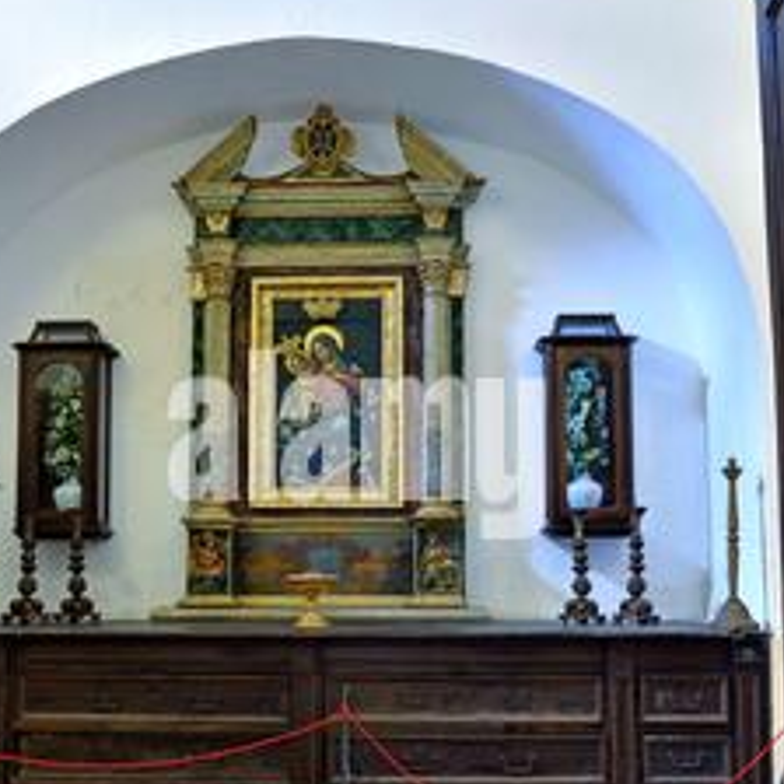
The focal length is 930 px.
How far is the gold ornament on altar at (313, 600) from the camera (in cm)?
479.1
